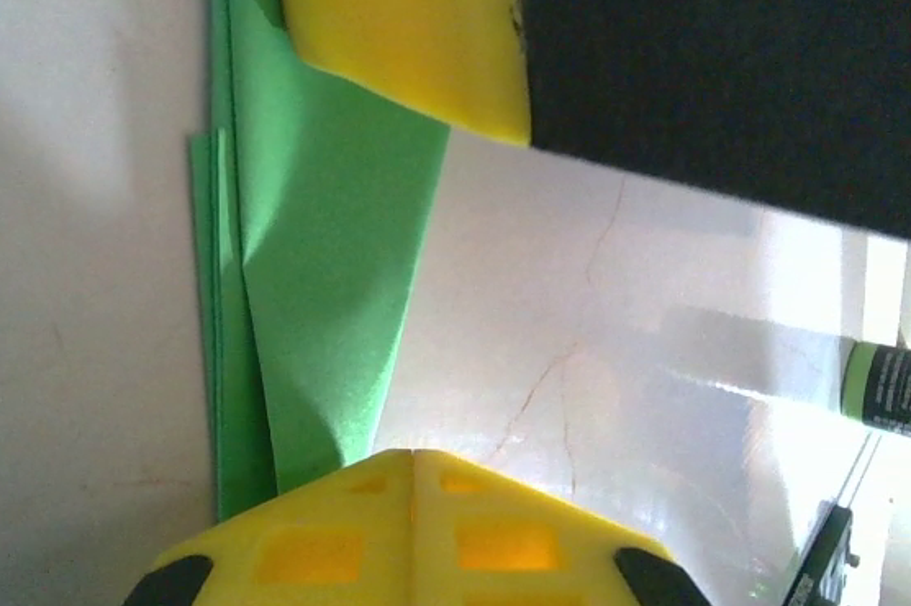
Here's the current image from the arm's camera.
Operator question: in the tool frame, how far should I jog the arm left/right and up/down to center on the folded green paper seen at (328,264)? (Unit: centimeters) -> left by 1.1, up by 3.2
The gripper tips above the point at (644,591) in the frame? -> yes
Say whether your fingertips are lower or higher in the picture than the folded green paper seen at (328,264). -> lower
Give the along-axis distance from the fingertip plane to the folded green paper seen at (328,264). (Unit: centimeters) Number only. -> 0.7
